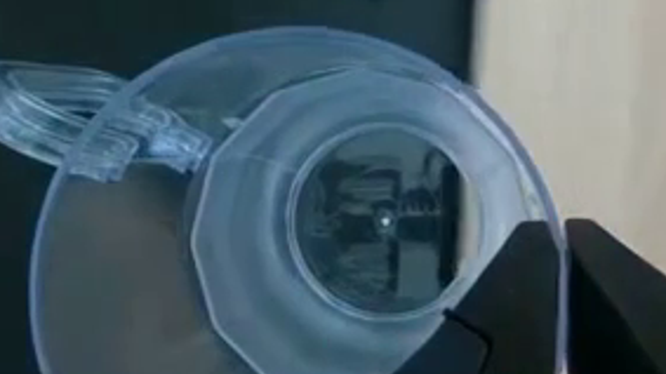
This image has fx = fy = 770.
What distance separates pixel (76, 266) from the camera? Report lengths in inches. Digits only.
5.6

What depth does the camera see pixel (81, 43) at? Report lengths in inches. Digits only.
16.3

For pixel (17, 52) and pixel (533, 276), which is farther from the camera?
pixel (17, 52)

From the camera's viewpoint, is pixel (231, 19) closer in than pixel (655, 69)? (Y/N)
N.

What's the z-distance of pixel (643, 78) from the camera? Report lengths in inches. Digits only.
9.4

